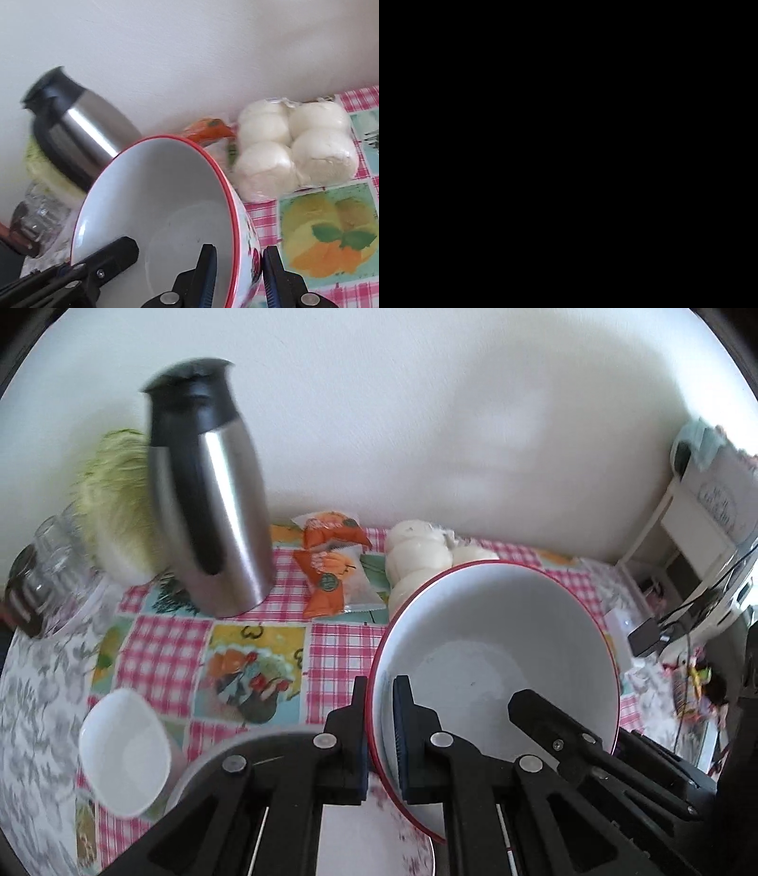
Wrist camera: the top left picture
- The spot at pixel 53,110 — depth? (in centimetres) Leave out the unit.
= 28.7
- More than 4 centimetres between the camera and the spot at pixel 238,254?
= yes
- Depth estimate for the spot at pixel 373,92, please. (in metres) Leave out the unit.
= 0.309
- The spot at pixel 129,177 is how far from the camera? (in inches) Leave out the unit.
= 5.9
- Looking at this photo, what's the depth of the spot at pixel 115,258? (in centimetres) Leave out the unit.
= 13.6
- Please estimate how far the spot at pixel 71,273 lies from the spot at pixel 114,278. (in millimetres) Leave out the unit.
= 34
